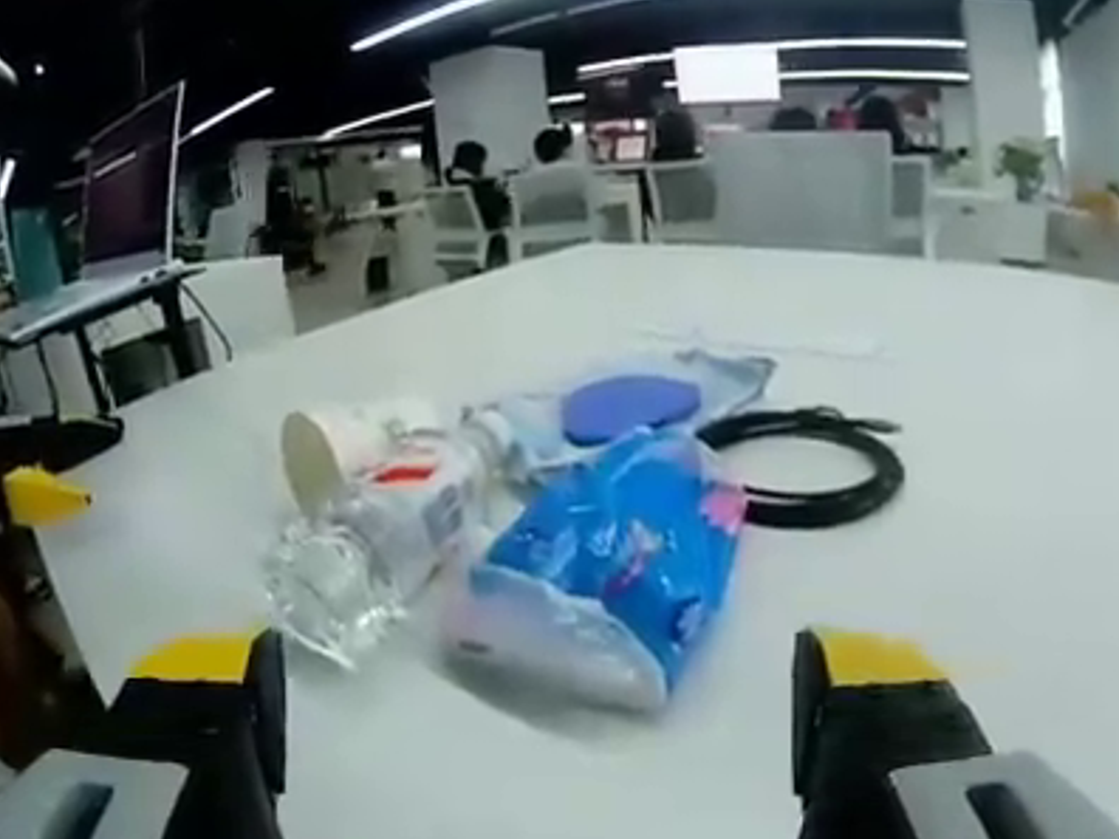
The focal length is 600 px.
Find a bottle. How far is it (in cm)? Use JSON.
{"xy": [351, 566], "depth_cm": 23.4}
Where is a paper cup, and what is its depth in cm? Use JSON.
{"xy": [334, 444], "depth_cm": 30.1}
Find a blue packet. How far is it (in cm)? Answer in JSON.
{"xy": [597, 594], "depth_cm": 19.7}
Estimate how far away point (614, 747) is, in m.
0.180
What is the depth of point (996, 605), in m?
0.195
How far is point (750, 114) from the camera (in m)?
3.267
